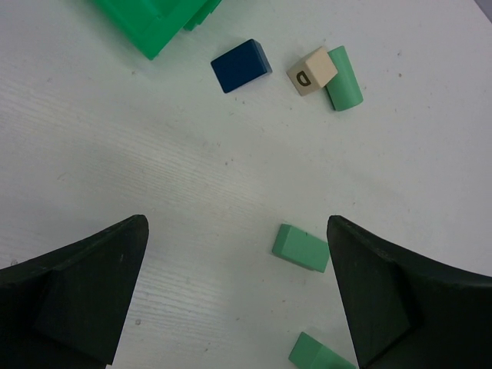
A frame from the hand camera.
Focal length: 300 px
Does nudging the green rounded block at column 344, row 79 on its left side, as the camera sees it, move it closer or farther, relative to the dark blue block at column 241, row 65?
farther
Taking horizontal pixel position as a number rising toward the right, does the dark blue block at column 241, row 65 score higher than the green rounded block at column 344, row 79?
no
